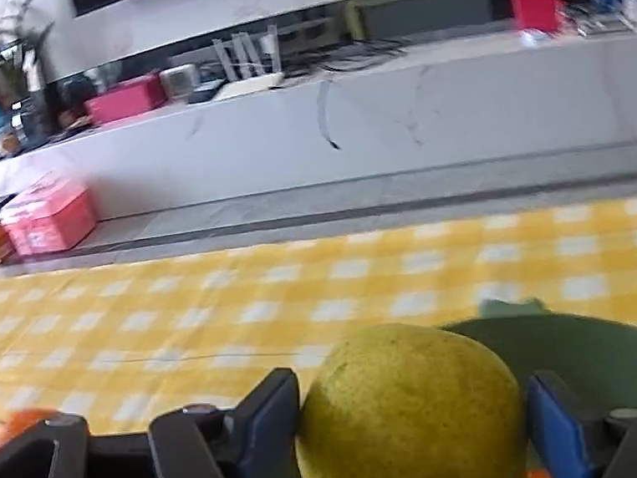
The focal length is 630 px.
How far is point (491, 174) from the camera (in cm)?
168.3
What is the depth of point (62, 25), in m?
1.97
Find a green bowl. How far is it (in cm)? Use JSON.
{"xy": [616, 365], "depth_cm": 26.8}
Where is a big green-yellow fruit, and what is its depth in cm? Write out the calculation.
Position in the image: (412, 429)
Edges: (299, 431), (524, 431)
Size in pixels = 524 - 299 = 225 px
True size ≈ 4.7 cm
Depth = focal length · true size / size in pixels = 630 · 4.7 / 225 = 13.2 cm
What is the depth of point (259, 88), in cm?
177.4
